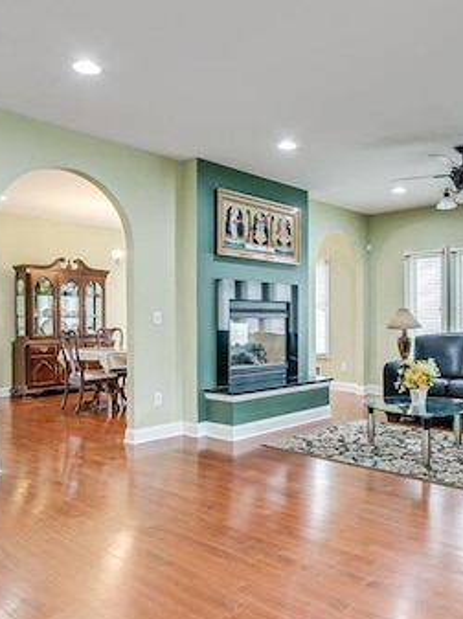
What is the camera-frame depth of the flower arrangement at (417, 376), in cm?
467.6
